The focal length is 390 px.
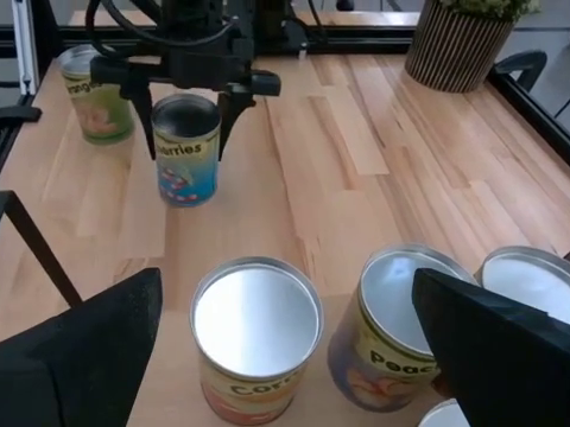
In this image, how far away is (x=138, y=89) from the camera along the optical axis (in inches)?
13.70

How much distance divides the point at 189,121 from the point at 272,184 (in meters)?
0.131

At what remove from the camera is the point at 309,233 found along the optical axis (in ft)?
1.363

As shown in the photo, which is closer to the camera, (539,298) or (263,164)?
(539,298)

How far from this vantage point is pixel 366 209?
1.471 feet

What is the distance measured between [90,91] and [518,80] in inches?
26.50

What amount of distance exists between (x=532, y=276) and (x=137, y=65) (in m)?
0.349

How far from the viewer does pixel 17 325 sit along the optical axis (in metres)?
0.313

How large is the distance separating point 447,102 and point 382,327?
51.8cm

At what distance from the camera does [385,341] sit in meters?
0.202

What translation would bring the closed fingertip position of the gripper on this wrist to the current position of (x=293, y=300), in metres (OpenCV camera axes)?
(0.002, 0.027, 0.096)

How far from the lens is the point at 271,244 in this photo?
1.314 ft

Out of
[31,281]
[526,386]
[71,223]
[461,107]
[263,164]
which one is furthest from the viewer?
[461,107]

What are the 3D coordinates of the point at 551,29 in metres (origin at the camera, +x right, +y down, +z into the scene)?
(1.955, -1.360, 2.972)

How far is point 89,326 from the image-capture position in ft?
0.222

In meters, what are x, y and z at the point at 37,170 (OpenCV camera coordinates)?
(-0.294, -0.052, 0.435)

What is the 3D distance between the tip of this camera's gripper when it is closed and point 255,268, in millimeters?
107

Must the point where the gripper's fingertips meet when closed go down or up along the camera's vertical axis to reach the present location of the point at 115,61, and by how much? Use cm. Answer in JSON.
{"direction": "up", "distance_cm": 15.8}

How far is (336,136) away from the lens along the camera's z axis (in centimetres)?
53.1

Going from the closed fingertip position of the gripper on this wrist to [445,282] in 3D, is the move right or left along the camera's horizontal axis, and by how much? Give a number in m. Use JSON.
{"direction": "right", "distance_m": 0.036}

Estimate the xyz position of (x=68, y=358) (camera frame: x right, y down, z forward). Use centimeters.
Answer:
(-3.5, 2.4, 5.9)

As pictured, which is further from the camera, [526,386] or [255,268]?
[255,268]

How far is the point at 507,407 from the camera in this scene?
0.251 ft

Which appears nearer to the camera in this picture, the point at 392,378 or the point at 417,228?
the point at 392,378

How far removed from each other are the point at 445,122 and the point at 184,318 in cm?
46.3

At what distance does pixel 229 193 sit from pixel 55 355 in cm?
38.8

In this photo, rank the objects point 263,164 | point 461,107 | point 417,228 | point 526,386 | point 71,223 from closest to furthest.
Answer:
1. point 526,386
2. point 71,223
3. point 417,228
4. point 263,164
5. point 461,107
